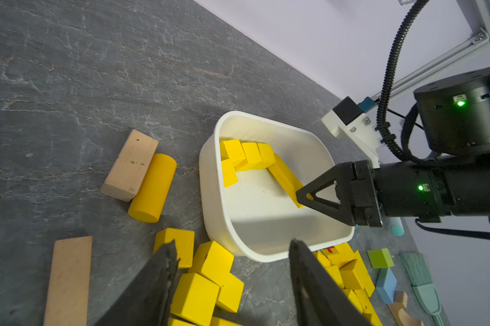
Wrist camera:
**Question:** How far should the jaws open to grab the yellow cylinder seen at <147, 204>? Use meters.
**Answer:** 0.026 meters.

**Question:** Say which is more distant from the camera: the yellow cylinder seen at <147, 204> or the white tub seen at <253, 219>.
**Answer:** The white tub.

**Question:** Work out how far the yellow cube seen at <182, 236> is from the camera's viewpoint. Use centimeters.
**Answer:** 20.2 centimeters.

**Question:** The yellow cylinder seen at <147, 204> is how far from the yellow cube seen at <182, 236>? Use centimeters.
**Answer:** 4.4 centimeters.

